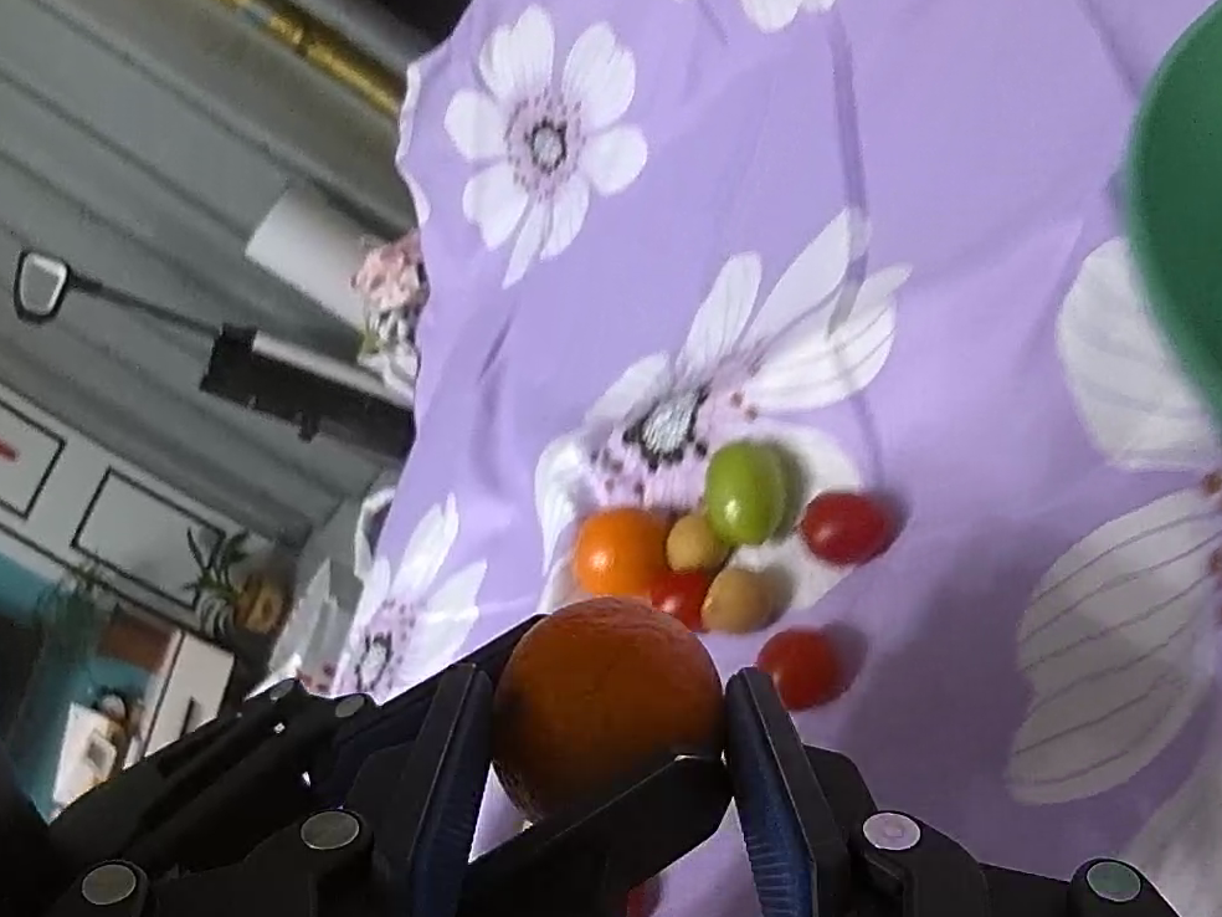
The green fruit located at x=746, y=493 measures 3.3 cm across.
